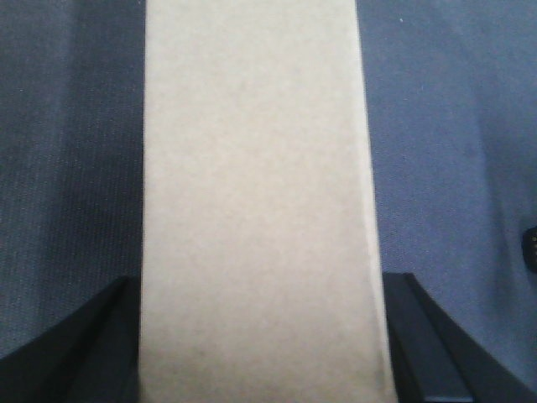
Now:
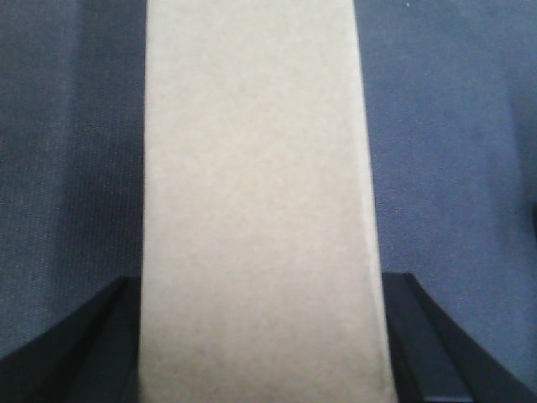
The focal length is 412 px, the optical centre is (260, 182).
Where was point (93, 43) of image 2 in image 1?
[78, 55]
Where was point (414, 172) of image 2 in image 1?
[404, 190]
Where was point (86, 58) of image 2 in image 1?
[70, 71]
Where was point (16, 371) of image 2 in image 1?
on the gripper
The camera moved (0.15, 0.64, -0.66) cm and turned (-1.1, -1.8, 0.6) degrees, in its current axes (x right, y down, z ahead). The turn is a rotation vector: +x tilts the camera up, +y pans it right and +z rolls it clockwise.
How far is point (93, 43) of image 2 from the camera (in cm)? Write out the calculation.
In image 1: (78, 55)
Lens distortion: small
Corrected for the turn = (78, 55) rotated by (1.1, 1.8, -0.6) degrees = (91, 50)
Disparity in y = 50 − 43 = 7 px, too small to triangulate
Depth ≈ 23.8 cm
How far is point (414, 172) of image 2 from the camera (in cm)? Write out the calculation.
In image 1: (404, 190)
Lens distortion: small
Corrected for the turn = (404, 190) rotated by (1.1, 1.8, -0.6) degrees = (419, 181)
Disparity in y = 181 − 172 = 9 px, too small to triangulate
Depth ≈ 31.9 cm
